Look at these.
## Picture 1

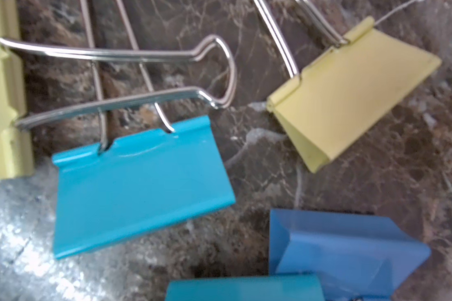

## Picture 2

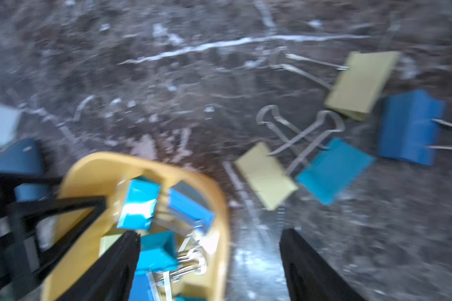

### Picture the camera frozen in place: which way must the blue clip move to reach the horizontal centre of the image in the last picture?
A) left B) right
A

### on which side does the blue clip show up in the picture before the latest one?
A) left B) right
A

